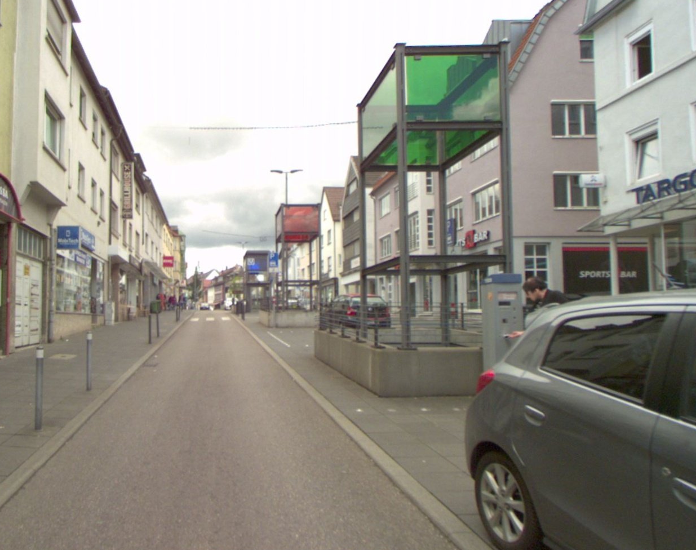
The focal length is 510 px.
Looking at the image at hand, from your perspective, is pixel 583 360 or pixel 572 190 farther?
pixel 572 190

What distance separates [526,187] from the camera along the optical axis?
78.7ft

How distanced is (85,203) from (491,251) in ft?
58.0

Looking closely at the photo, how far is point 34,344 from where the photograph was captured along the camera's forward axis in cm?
1200

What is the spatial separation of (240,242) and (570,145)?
43.2 metres

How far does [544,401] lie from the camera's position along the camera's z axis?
2.93 meters

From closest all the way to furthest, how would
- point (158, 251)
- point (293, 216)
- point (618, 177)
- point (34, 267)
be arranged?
point (34, 267), point (618, 177), point (293, 216), point (158, 251)

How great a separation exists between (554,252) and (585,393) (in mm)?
22362

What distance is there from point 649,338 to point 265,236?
5324 cm

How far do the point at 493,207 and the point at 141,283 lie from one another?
2134cm

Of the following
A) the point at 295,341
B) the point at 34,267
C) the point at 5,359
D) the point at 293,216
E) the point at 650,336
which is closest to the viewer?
the point at 650,336

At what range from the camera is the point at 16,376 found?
27.7 ft

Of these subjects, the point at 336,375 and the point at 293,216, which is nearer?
the point at 336,375

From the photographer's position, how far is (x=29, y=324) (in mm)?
11649

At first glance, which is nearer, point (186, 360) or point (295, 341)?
point (186, 360)

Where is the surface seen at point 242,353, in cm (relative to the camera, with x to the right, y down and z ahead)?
(-293, 211, 1361)

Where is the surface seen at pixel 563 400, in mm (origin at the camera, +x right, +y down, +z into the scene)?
(1015, 635, 2935)

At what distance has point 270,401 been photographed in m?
7.86

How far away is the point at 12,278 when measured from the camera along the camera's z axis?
33.7 feet

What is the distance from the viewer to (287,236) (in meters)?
23.6

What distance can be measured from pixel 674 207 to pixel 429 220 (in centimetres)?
1505

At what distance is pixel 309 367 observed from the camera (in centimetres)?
1109

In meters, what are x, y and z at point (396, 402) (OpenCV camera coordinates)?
(0.57, 1.77, 7.46)
